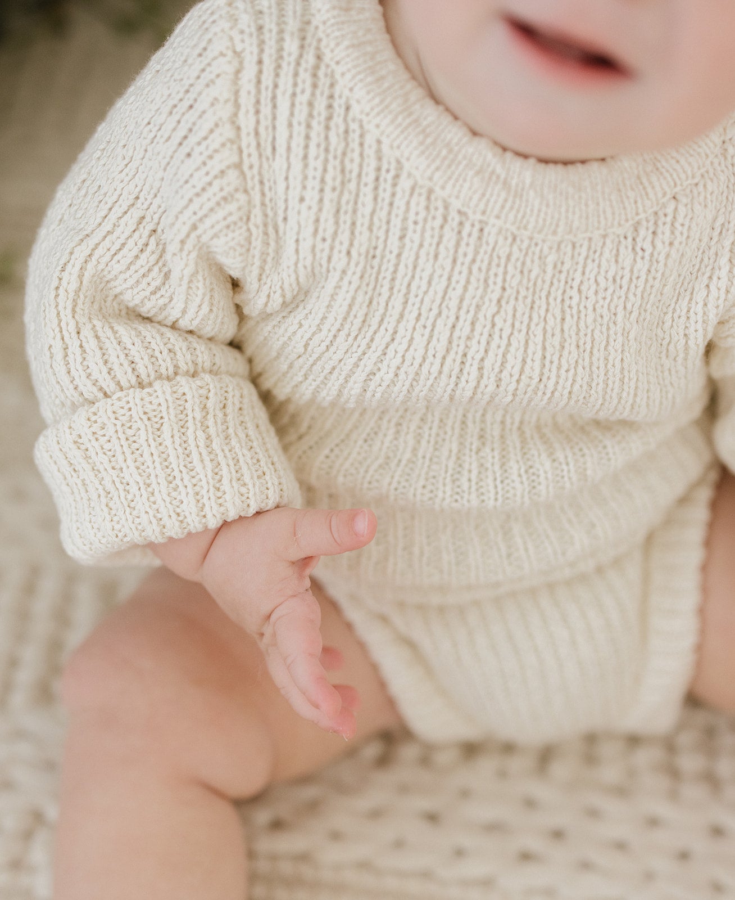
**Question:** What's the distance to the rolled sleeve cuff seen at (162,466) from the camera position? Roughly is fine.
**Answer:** I'd estimate 56 centimeters.

